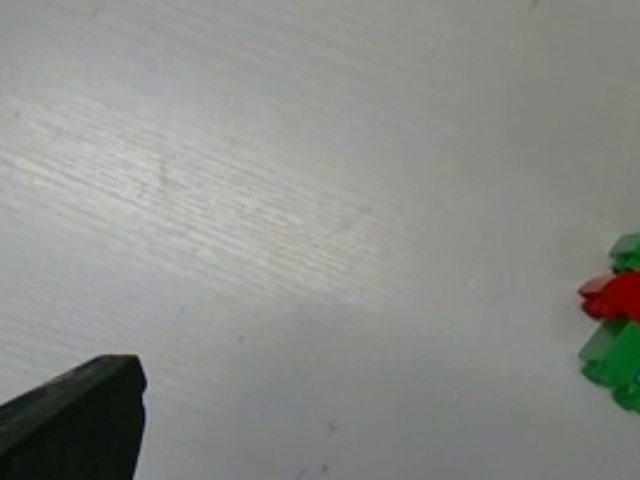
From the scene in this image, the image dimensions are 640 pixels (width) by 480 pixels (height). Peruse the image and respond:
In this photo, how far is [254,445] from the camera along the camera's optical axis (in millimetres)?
354

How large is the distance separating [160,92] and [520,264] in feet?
0.490

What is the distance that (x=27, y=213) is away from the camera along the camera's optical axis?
359 mm

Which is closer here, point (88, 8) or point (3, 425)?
point (3, 425)

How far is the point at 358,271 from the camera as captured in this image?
35.9 centimetres

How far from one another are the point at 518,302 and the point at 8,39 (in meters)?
0.212

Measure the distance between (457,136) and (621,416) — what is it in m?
0.126

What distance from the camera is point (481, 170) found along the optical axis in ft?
1.187

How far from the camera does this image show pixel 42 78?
363mm

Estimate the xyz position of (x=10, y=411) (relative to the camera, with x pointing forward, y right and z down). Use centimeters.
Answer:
(12.2, -3.8, 2.1)

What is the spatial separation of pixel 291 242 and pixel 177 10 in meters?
0.096

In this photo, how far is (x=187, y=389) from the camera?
1.167 feet

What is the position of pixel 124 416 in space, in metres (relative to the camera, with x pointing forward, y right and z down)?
(0.147, -0.029, 0.027)

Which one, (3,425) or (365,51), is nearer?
(3,425)

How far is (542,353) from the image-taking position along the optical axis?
1.172ft

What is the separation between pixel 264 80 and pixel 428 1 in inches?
2.76

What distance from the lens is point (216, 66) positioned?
36.4 cm

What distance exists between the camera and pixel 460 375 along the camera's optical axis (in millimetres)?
356

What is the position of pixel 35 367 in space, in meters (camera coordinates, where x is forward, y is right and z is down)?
(0.356, -0.102, 0.047)

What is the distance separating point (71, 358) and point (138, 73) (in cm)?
10.8
